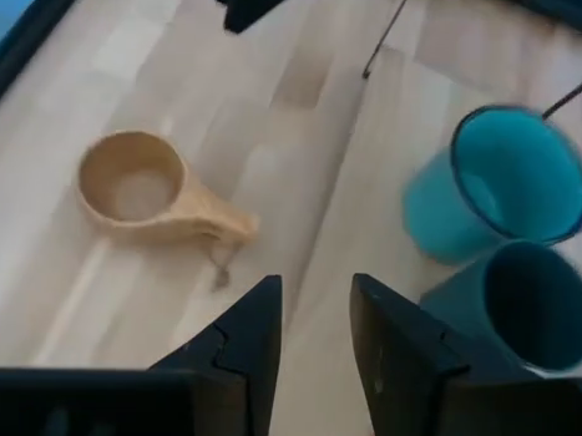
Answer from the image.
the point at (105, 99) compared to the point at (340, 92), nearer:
the point at (105, 99)
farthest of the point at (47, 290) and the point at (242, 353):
the point at (47, 290)
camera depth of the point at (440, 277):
37 centimeters
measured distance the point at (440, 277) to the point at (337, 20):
34 centimeters
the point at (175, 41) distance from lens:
45 centimeters
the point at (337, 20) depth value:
51 centimeters
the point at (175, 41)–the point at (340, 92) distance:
19 centimeters
